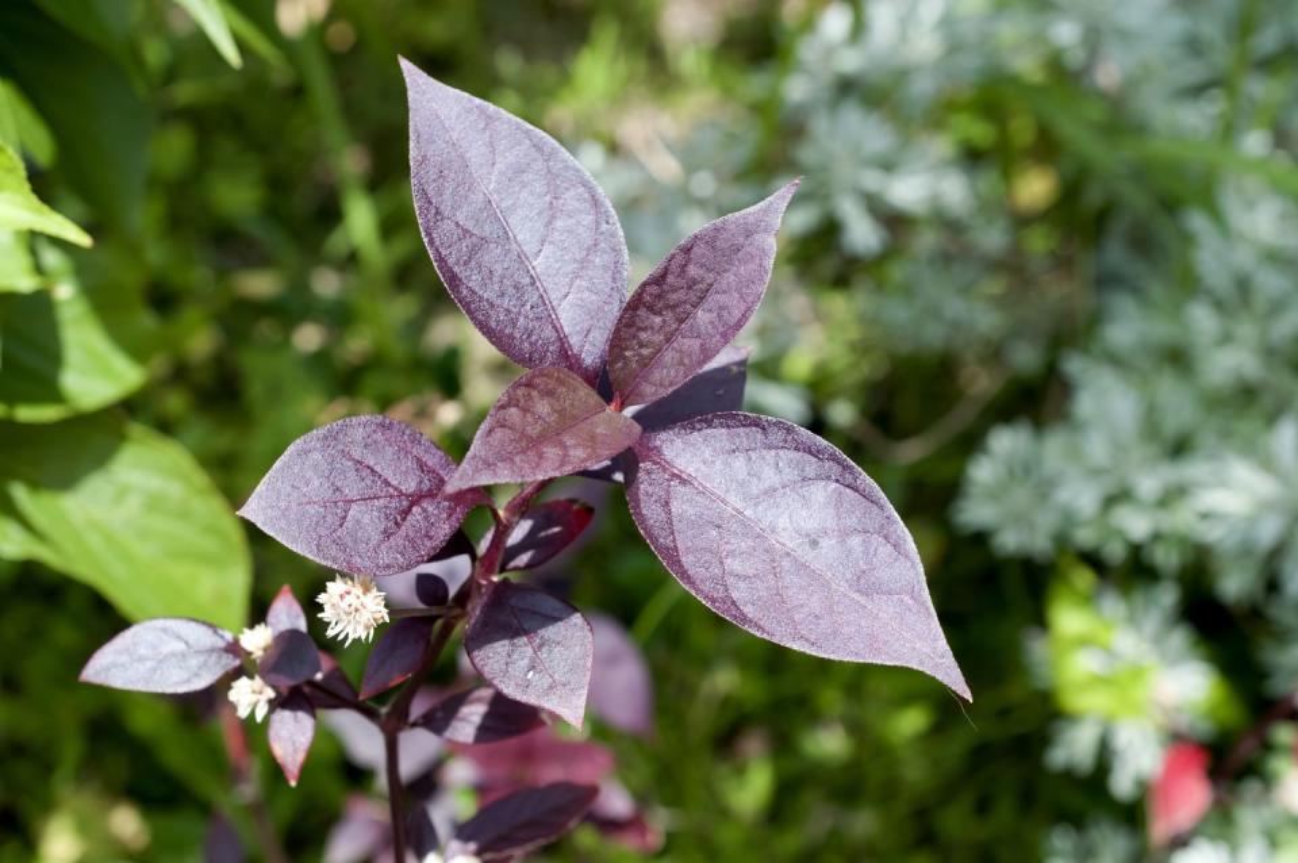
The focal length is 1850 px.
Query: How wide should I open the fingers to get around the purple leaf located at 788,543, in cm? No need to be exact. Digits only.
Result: 3
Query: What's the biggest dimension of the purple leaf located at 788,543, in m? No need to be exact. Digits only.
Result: 0.07
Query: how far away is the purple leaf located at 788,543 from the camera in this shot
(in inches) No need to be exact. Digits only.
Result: 12
